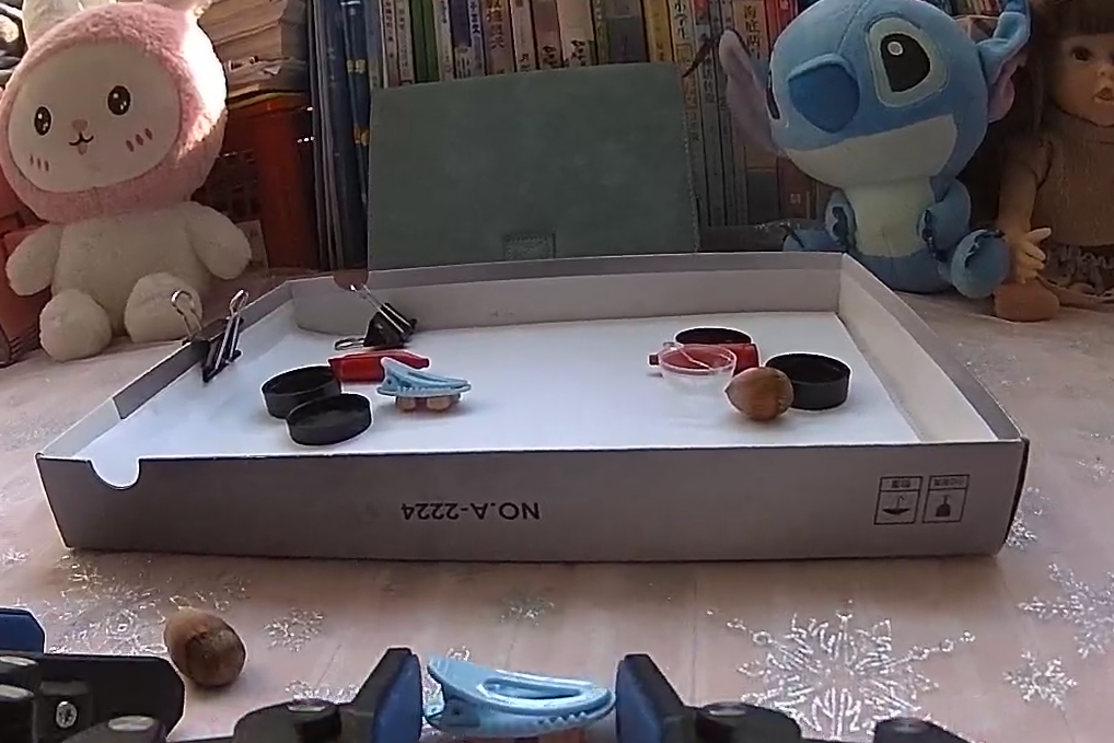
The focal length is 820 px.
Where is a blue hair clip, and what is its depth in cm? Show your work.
Position in the image: (486, 703)
Edges: (443, 696), (598, 722)
Apparent size = √((598 − 443)² + (722 − 696)²) = 157 px
Real size ≈ 3.0 cm
Distance from the camera = focal length × real size ÷ apparent size = 820 × 3.0 ÷ 157 = 15.7 cm
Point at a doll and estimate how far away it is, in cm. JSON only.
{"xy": [1082, 174], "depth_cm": 39.0}
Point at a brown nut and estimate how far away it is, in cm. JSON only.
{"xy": [207, 648], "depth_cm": 18.4}
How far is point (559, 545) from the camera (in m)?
0.218
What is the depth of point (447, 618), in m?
0.205
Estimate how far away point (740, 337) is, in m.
0.354
